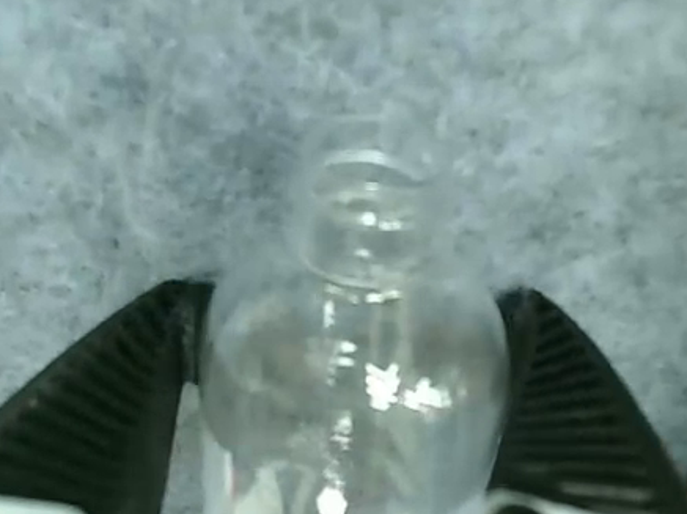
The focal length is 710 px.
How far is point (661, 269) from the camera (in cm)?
11.2
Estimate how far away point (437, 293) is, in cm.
10.6
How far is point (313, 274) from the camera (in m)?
0.105
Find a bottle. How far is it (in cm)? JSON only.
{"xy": [357, 356], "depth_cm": 10.2}
